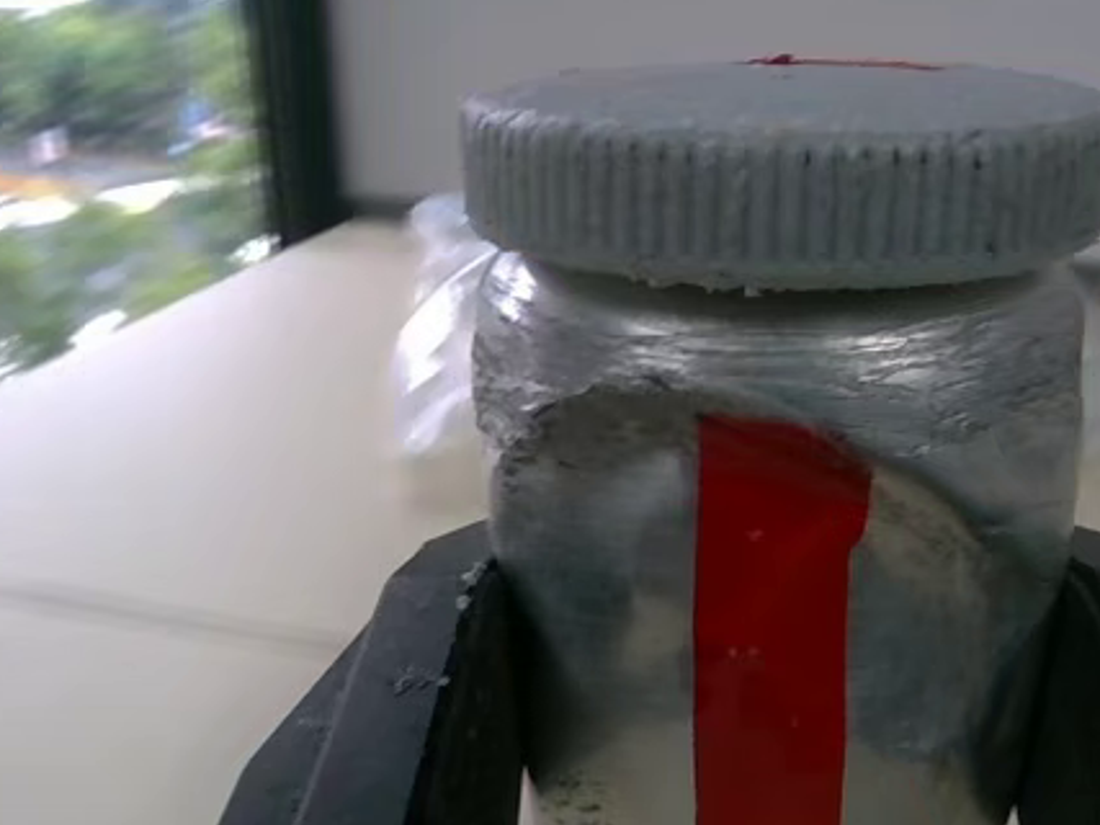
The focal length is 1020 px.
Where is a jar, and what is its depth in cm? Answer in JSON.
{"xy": [771, 694], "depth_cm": 7.1}
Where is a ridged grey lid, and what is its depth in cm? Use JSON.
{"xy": [792, 168], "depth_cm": 5.8}
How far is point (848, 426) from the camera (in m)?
0.064
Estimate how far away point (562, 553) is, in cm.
7.3
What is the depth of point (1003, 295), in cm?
6.5
